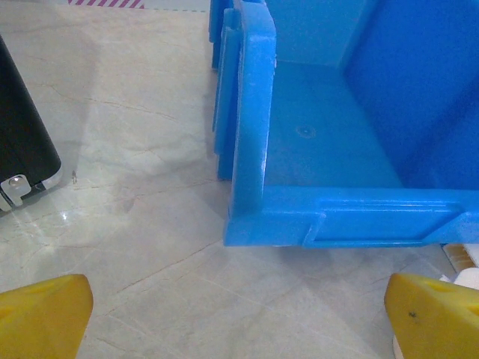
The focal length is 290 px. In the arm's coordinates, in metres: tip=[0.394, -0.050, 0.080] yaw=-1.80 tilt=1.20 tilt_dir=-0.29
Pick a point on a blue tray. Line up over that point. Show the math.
Blue tray: pixel (346, 125)
Where the gripper would land: (217, 342)
Gap right in the picture ≈ 0.105 m
Gap up in the picture ≈ 0.169 m
Picture right, in the arm's axes = (cos(yaw), sin(yaw)) = (cos(-1.80), sin(-1.80)) = (-0.227, -0.974)
Picture up, in the arm's axes = (-sin(yaw), cos(yaw)) = (0.974, -0.227)
Move = gap right · picture right + gap up · picture up = 0.105 · (-0.227, -0.974) + 0.169 · (0.974, -0.227) = (0.141, -0.141) m
Goal = tip + move = (0.394, -0.050) + (0.141, -0.141) = (0.535, -0.191) m
Length of the move = √(0.141² + (-0.141)²) = 0.199 m
Lined up before the move (within 0.02 m)? 0.199 ≥ 0.02, so no
